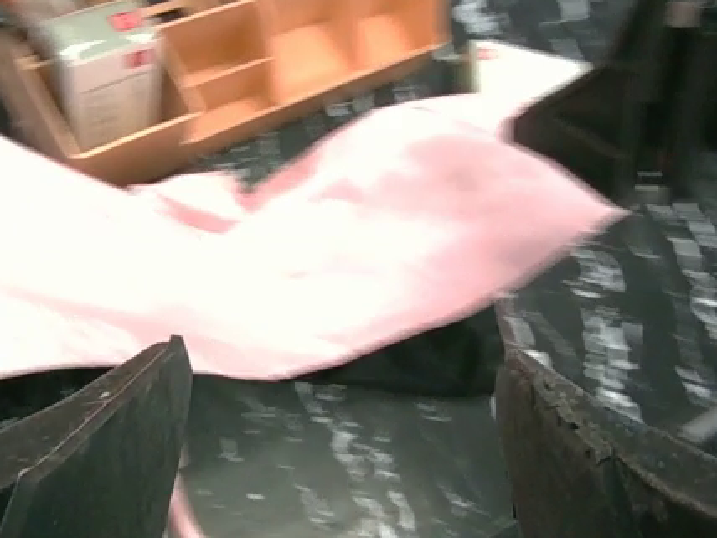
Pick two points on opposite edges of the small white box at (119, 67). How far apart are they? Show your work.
Actual span: about 6.0 cm
Endpoints: (56, 89), (157, 55)
Span in the image = sqrt((157 - 56)^2 + (89 - 55)^2) = 107 px
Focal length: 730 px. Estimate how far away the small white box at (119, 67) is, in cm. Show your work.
Distance = focal length * actual span / span in the image = 730 * 6.0 / 107 = 40.9 cm
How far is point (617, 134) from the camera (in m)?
0.304
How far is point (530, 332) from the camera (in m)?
0.604
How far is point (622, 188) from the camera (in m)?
0.310
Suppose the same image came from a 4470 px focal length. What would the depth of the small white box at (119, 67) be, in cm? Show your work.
Distance = focal length * actual span / span in the image = 4470 * 6.0 / 107 = 250.7 cm
